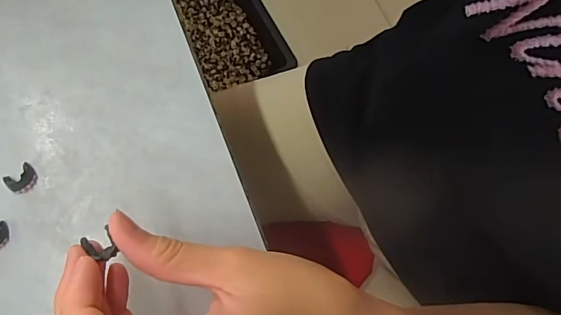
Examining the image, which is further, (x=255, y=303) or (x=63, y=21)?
(x=63, y=21)

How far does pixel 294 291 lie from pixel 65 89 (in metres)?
0.169

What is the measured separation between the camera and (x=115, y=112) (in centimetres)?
23.2

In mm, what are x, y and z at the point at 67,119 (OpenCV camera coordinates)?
(-121, -21, 227)

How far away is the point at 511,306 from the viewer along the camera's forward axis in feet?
1.025

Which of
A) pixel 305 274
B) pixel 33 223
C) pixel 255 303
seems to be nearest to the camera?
pixel 255 303

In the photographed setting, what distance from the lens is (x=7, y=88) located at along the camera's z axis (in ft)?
0.742

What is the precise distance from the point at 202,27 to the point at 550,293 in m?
0.847

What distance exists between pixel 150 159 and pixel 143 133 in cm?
1.6

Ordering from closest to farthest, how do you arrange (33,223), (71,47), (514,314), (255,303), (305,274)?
(255,303) → (305,274) → (33,223) → (71,47) → (514,314)

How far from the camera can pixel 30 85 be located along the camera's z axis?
0.229 meters

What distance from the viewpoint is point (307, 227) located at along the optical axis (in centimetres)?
48.3

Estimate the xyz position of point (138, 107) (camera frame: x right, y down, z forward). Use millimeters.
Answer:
(-82, -28, 236)

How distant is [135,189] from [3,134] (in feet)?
0.274

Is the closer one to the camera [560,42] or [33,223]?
[33,223]

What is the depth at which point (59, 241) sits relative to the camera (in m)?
0.210

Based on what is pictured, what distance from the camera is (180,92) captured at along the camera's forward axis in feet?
0.796

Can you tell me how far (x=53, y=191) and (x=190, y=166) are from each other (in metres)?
0.076

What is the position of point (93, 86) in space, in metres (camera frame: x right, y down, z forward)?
(-0.109, -0.042, 0.235)

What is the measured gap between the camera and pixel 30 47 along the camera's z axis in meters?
0.234

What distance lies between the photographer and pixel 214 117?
24.0cm

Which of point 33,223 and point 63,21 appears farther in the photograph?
point 63,21

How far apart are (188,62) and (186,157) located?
0.196 ft
